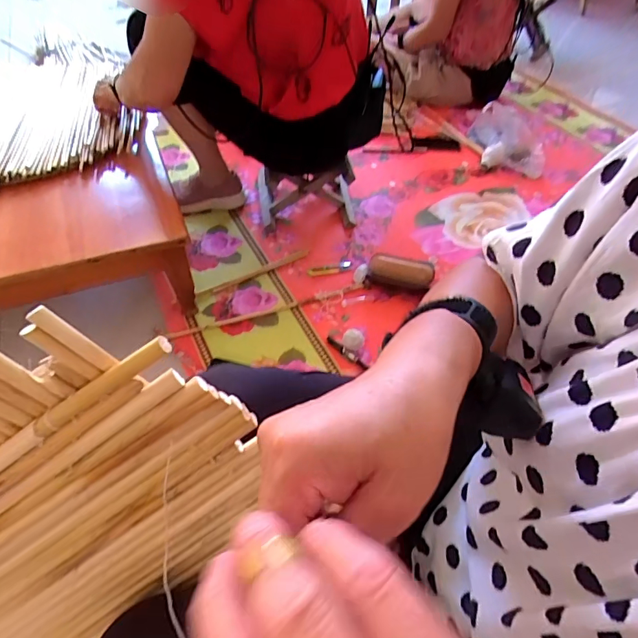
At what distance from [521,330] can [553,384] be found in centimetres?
4.3

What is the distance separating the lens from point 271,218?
49.53 inches

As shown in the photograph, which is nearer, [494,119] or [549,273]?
[549,273]

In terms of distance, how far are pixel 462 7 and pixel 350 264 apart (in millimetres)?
996

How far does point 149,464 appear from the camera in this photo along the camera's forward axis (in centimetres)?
26.0

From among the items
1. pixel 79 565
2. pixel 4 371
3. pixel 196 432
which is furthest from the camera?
pixel 79 565

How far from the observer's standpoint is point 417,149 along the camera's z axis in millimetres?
1397

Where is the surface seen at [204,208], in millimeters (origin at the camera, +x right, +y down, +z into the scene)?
(-320, -311, 1243)

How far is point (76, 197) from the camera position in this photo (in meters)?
0.953

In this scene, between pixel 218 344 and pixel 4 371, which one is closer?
pixel 4 371

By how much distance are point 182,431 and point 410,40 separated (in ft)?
5.521

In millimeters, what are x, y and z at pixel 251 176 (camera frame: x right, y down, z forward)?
(-206, -435, 1353)

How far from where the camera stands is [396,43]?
5.207 ft

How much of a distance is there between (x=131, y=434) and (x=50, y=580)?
13.2cm

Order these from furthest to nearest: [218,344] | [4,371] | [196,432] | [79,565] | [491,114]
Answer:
1. [491,114]
2. [218,344]
3. [79,565]
4. [196,432]
5. [4,371]

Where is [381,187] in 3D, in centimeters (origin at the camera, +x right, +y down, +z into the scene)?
(18.5, -38.9, 131.7)

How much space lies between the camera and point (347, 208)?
126.1 centimetres

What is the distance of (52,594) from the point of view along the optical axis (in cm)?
29.2

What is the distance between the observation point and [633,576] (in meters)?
0.201

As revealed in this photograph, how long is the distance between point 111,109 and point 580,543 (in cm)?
119.5

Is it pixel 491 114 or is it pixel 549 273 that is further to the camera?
pixel 491 114

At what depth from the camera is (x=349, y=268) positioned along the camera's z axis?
1124 millimetres

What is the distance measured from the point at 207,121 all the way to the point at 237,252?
0.316m
